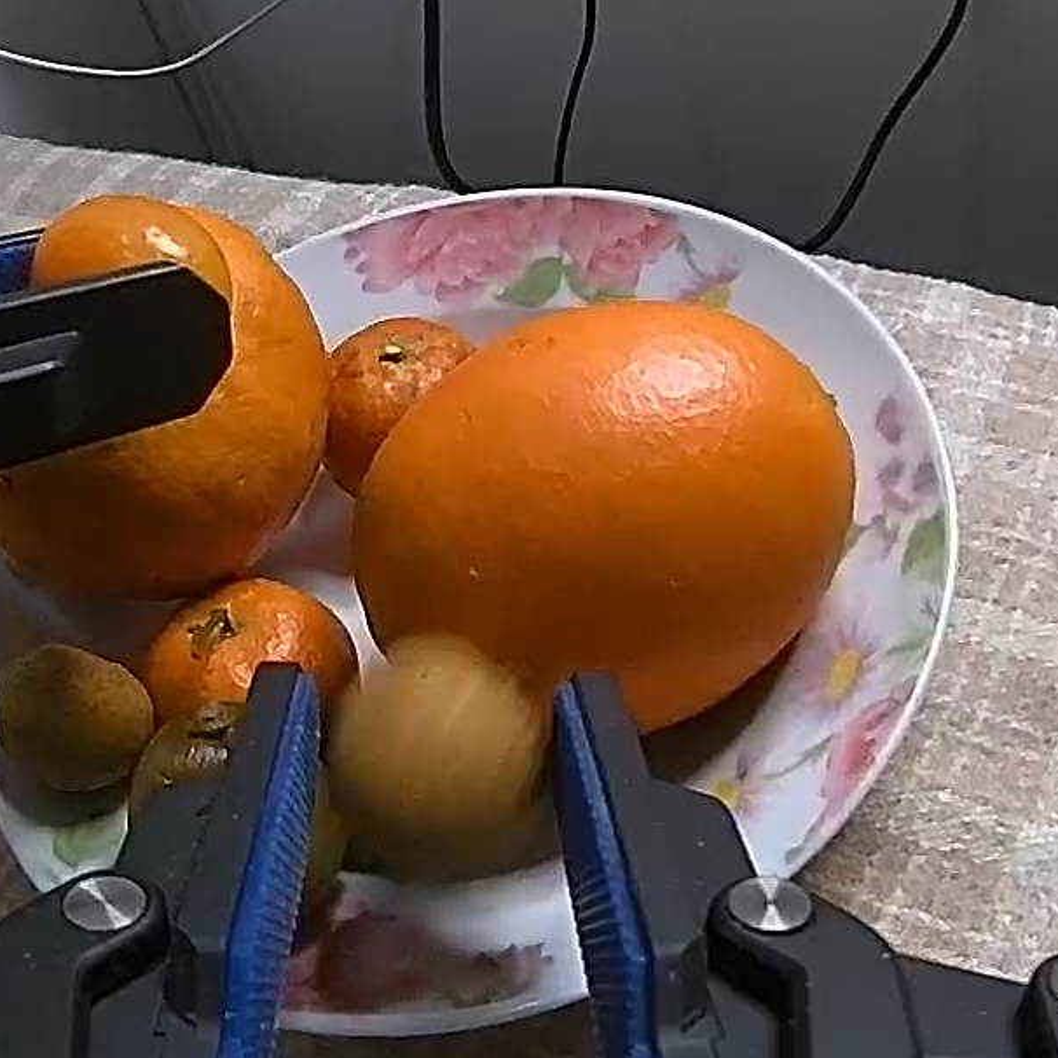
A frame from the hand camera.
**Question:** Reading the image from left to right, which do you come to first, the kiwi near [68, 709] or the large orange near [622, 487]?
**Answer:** the kiwi

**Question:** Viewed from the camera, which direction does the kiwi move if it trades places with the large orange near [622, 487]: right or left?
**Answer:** right

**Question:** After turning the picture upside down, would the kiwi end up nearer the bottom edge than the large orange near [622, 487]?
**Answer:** no

